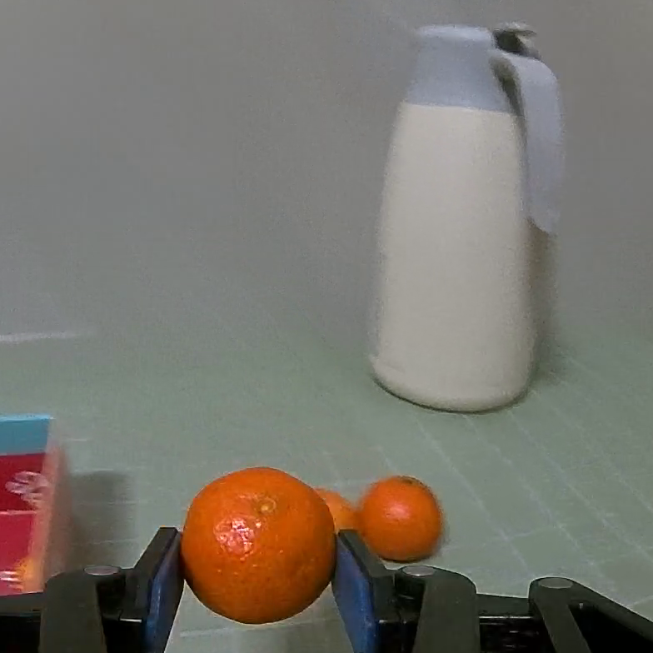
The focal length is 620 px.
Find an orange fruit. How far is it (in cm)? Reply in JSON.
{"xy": [257, 534], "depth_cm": 13.1}
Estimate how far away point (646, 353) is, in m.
0.536
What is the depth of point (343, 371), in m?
0.493
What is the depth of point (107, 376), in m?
0.483
